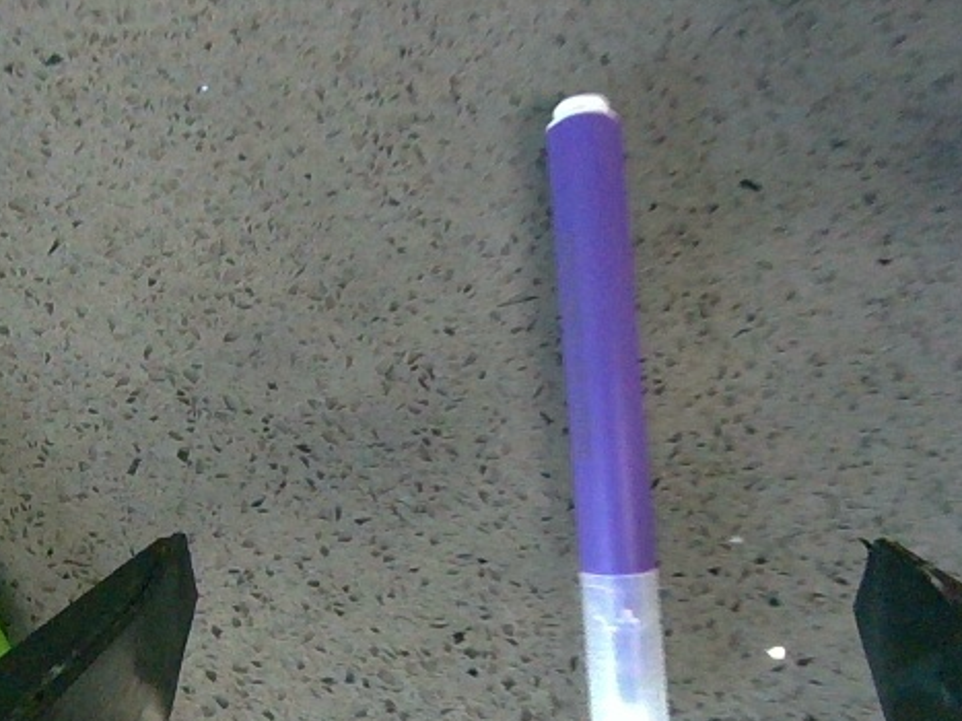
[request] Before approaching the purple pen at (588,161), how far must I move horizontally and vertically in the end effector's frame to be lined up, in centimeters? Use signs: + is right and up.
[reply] [2.1, 2.8]
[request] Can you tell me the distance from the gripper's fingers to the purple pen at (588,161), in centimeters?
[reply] 9.6
